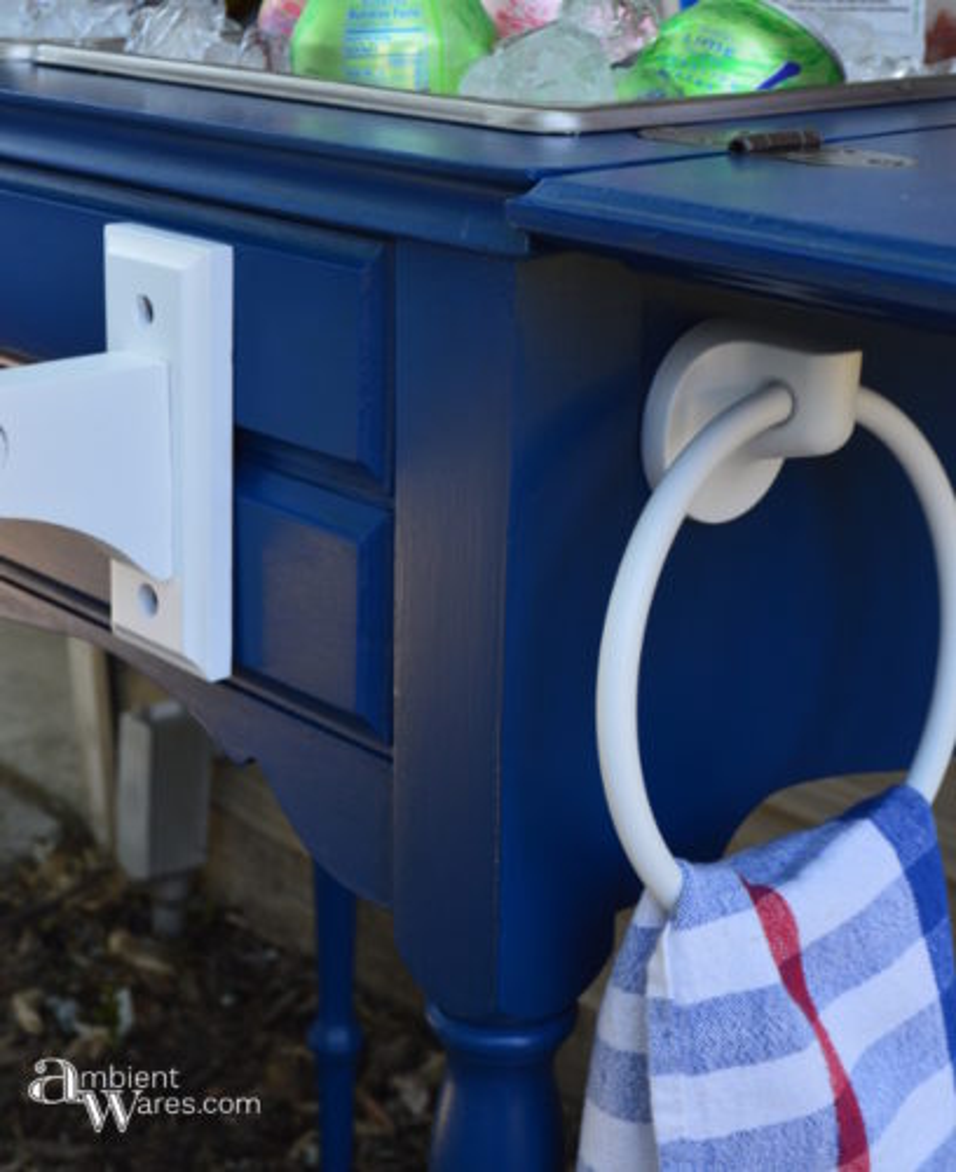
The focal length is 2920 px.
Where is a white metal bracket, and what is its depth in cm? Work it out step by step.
Location: (732, 380)
Edge pixels: (643, 441), (858, 369)
Size in pixels = √((858 - 643)² + (441 - 369)²) = 227 px
Actual size ≈ 8.0 cm
Depth = focal length × actual size / size in pixels = 2920 × 8.0 / 227 = 102.9 cm
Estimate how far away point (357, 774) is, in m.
1.11
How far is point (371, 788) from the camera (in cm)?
110.4
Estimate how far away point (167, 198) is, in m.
1.11
